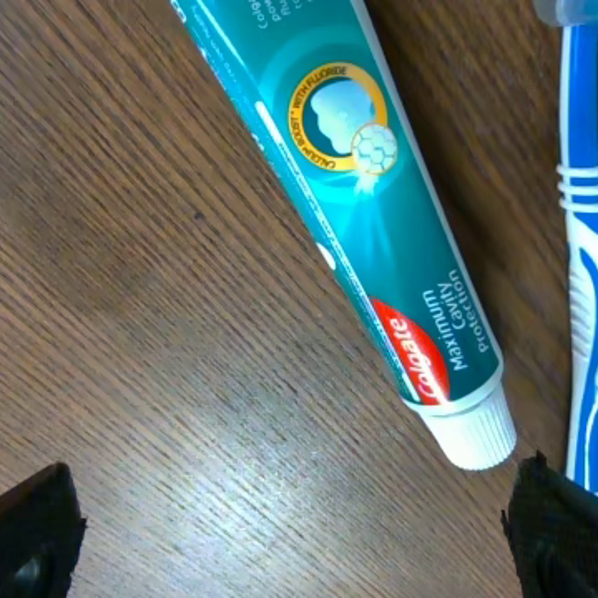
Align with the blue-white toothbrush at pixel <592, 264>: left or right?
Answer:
Should be right.
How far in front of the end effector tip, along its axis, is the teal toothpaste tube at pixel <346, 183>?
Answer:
Something like 1.2 cm.
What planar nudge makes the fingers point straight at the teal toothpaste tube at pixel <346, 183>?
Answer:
About 0.8 cm right and 5.2 cm up.
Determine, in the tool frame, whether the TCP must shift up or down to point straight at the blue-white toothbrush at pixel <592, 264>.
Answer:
Shift up.
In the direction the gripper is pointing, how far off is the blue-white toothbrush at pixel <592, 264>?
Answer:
About 2.5 cm along the axis.
